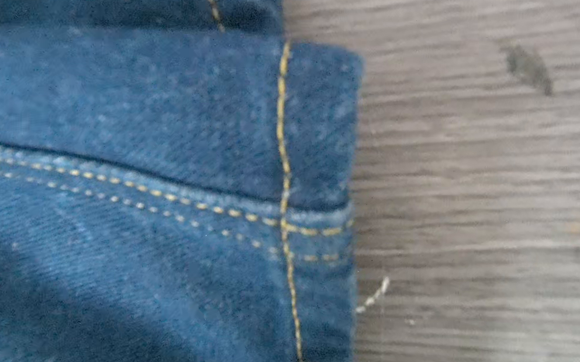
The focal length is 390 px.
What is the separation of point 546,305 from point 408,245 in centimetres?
3.3

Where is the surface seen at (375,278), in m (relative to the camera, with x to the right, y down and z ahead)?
(0.021, 0.022, 0.096)

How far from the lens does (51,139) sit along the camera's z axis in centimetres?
8.2

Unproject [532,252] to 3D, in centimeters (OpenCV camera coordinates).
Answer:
(5.5, 1.5, 8.6)

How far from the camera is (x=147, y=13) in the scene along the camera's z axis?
0.270 ft

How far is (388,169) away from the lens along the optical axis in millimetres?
91

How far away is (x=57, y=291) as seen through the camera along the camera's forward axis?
0.322 feet

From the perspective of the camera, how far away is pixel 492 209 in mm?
87

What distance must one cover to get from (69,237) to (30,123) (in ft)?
0.083

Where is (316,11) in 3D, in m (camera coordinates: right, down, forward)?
(0.006, -0.036, 0.088)

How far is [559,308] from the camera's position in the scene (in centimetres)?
8.7

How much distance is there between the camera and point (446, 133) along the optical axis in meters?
0.087

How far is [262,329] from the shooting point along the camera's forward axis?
0.096m

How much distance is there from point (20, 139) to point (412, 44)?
86 millimetres

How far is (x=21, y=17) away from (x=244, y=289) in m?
0.076

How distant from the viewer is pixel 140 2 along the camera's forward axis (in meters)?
0.082

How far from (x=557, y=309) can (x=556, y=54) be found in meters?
0.053
